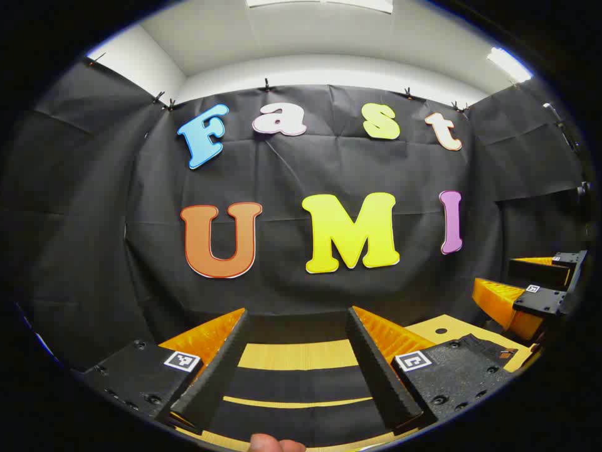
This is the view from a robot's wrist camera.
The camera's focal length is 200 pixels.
Input: Taking the yellow wooden table at [298, 354] as the reference, how far behind it is pixel [433, 137] in depth?
Output: 0.166 meters
Input: Find the distance between pixel [334, 248] and the camera.
Output: 0.698 meters
Input: So how far away from us is pixel [352, 211] in this picture?
Output: 0.706 meters
Input: Can you tell how far pixel [370, 230] is from the camera?
Output: 0.700 meters
Input: is pixel [172, 172] further away than 0.4 meters from cam
Reply YES or NO.
Output: YES
Input: How much distance separates the camera from pixel [331, 114]?
Output: 0.744 meters
Input: For this image, determine the depth of pixel [311, 161].
Output: 0.715 meters
